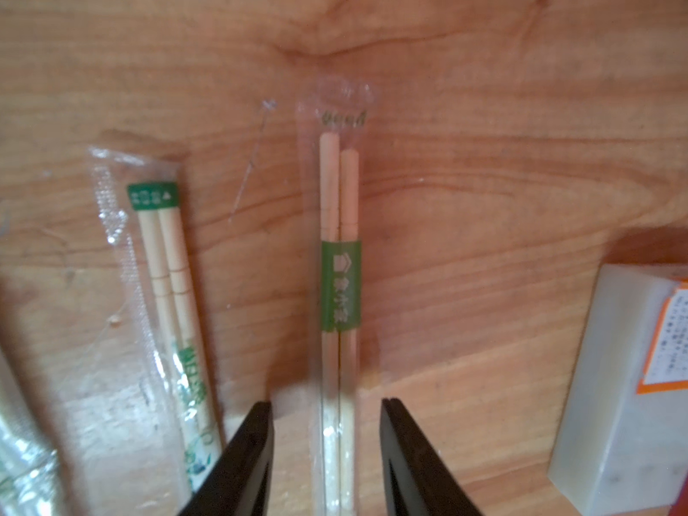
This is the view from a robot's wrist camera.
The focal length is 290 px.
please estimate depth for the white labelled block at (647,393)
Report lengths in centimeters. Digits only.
11.6
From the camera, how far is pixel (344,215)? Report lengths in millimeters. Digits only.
87
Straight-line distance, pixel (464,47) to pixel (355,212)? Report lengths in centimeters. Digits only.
5.5
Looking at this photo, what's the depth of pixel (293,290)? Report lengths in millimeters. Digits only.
92
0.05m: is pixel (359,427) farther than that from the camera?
Yes
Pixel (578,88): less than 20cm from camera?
Yes
